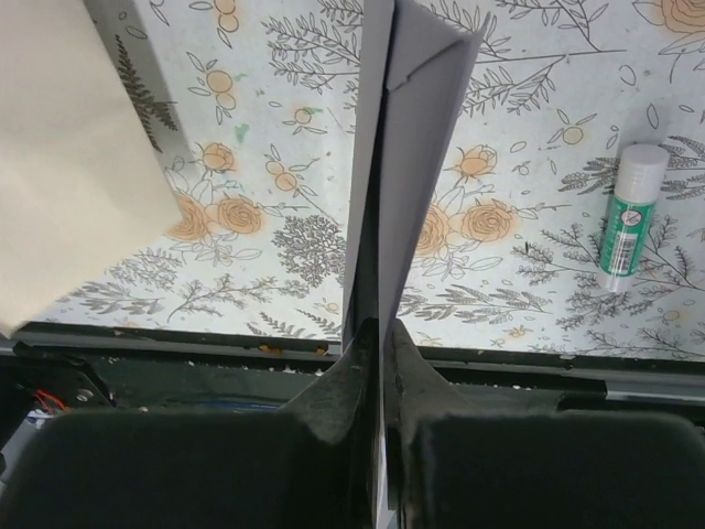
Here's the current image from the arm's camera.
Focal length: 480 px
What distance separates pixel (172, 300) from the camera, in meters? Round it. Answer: Looks like 0.36 meters.
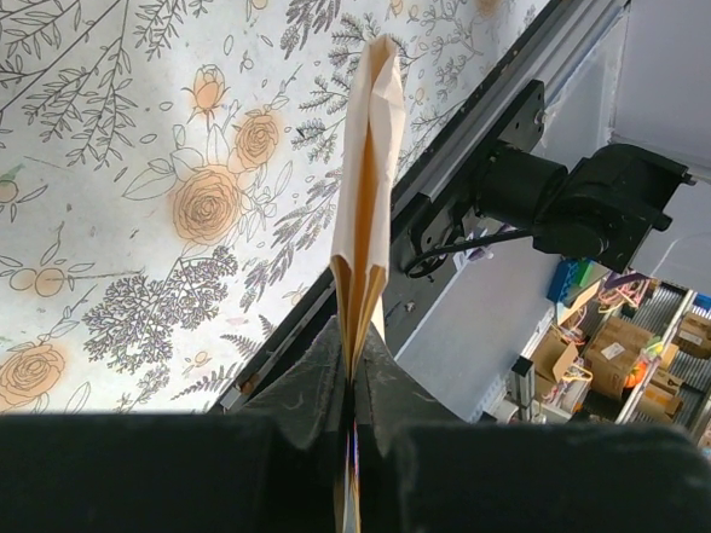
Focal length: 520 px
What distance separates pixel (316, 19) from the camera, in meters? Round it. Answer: Looks like 0.26 meters.
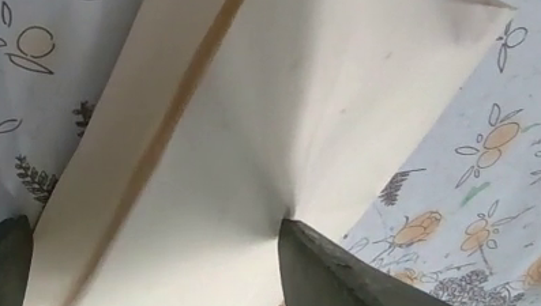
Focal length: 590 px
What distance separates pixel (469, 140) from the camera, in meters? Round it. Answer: Looks like 0.20 meters.
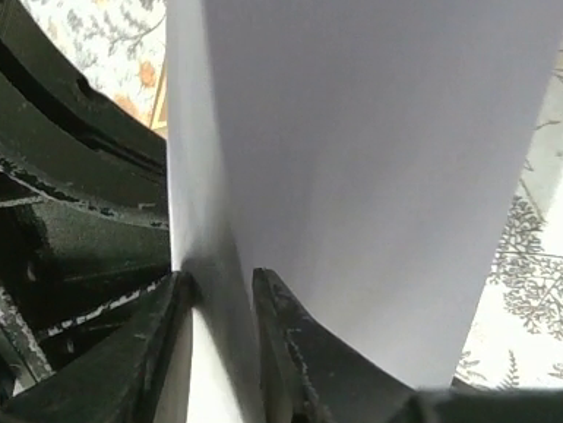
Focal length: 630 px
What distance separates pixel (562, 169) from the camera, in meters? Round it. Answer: Looks like 0.26 meters.
